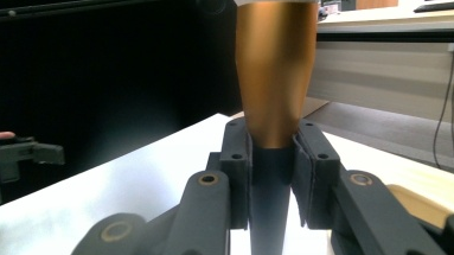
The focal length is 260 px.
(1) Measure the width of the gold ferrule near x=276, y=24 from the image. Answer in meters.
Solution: 0.023
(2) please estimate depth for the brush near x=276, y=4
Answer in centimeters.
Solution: 7.0
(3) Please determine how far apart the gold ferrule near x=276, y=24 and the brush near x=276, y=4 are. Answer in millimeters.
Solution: 5
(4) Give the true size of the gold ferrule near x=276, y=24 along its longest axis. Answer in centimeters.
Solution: 4.5
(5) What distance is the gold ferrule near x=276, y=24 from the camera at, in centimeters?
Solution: 7.2
